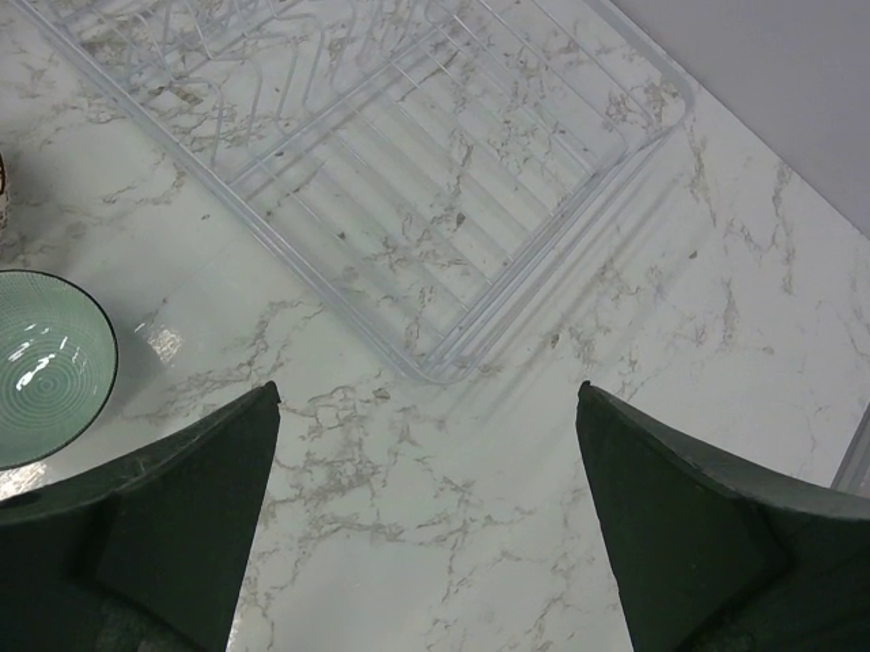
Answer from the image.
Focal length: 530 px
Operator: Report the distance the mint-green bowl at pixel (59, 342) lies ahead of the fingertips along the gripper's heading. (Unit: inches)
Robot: 5.0 in
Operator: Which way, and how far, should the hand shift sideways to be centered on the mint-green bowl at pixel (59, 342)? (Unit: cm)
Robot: Left 23.2 cm
